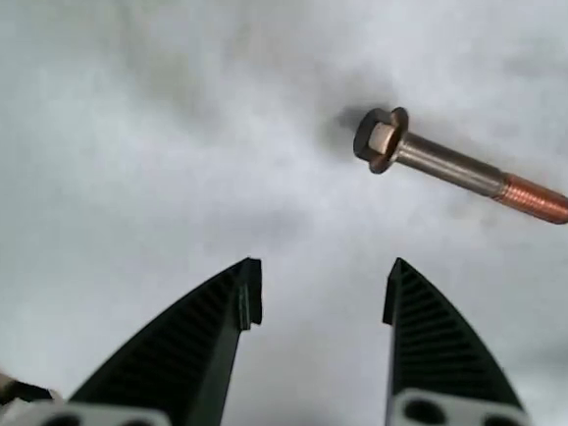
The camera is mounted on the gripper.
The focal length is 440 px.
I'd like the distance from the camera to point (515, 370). 18.6 cm from the camera.
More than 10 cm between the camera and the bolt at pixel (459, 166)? Yes.
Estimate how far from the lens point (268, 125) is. Roughly 14.9 cm.
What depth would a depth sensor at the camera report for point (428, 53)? It's 13.5 cm away.
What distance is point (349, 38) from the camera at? About 13.5 cm.
